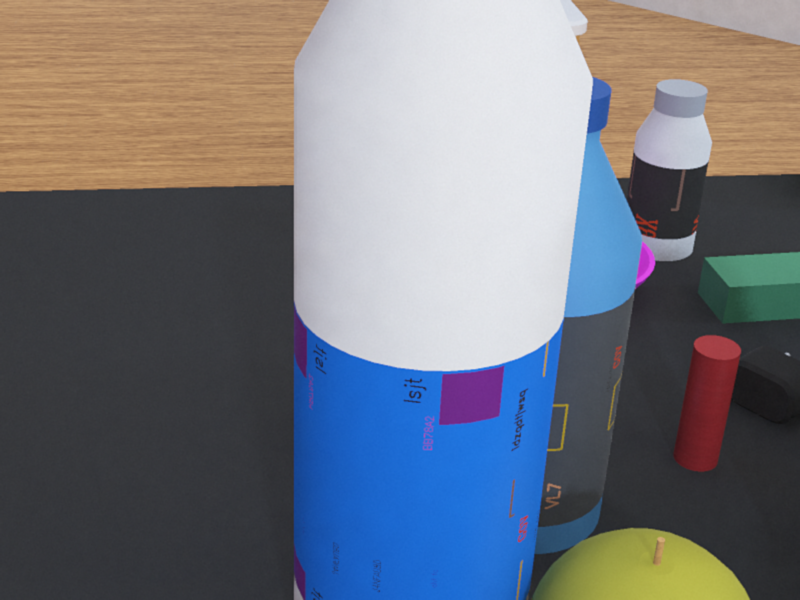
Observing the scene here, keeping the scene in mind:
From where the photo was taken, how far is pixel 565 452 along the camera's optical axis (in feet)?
1.66

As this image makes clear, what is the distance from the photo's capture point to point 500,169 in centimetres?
33.7

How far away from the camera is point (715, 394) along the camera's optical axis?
56.4cm

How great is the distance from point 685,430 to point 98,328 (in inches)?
12.42

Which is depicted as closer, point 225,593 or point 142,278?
point 225,593

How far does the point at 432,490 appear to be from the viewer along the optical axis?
15.30 inches

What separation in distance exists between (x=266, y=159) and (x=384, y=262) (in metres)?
2.46

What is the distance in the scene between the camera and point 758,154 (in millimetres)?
2926

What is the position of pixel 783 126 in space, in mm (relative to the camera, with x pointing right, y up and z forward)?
(957, 433, 3092)

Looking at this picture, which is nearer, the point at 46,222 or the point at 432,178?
the point at 432,178

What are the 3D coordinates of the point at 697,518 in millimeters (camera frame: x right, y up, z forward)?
(133, -98, 555)

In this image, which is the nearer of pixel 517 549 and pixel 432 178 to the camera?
pixel 432 178

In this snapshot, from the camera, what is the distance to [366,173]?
0.34m

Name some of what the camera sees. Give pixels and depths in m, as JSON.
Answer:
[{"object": "bottle", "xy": [670, 169], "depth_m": 0.741}]

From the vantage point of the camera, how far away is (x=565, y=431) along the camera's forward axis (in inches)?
19.65

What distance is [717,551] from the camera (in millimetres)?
536

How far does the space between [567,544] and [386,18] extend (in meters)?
0.28

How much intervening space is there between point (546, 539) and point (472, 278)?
20.9 centimetres
